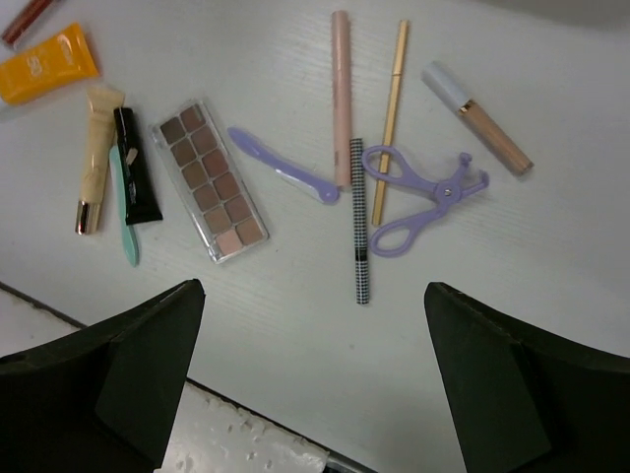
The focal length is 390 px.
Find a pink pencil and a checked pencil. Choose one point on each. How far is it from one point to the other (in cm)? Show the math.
Pink pencil: pixel (341, 94), depth ≈ 29.2 cm
Checked pencil: pixel (359, 222), depth ≈ 30.0 cm
Offset across the image ≈ 9.8 cm
Depth offset = 30.0 - 29.2 = 0.8 cm
Distance = √(offset across the image² + depth offset²) = √(9.8² + 0.8²) = 9.8 cm
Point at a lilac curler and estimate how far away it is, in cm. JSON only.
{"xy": [448, 191], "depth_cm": 27.9}
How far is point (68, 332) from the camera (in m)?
0.367
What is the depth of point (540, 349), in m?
0.078
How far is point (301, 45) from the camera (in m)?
0.302
